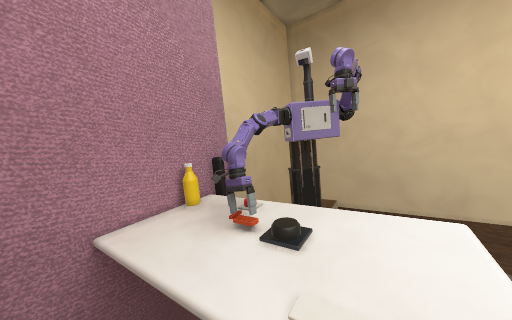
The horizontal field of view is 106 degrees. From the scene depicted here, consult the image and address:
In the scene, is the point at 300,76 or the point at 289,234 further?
the point at 300,76

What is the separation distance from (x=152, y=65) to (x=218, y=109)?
0.445 m

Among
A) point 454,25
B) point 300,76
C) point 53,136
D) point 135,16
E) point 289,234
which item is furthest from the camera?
point 300,76

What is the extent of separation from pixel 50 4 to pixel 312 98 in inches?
48.60

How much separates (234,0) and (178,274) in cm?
233.2

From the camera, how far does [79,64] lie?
699mm

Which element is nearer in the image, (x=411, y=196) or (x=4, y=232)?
(x=4, y=232)

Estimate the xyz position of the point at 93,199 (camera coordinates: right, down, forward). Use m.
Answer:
(-0.612, 0.149, 0.725)

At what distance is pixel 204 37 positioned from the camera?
1.183 metres

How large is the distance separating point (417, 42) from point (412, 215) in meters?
1.949

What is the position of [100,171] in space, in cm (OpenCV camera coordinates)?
(-60.2, 4.4, 74.4)

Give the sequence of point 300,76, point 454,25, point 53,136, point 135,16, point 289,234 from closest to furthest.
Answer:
point 289,234 → point 53,136 → point 135,16 → point 454,25 → point 300,76

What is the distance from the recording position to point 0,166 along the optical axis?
0.553 m

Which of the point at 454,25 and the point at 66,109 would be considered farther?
the point at 454,25

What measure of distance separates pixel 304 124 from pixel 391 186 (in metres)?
1.895

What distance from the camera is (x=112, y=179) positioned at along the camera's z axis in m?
0.776

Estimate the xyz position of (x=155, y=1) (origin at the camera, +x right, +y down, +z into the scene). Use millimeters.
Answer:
(-489, -771, 936)

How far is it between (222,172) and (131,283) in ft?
2.192

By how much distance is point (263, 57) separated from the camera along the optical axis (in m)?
2.316

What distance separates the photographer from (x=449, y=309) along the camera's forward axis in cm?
31.9

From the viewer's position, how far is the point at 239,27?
6.390 ft

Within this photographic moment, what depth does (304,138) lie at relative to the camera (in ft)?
4.028

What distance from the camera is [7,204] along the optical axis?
1.842 feet
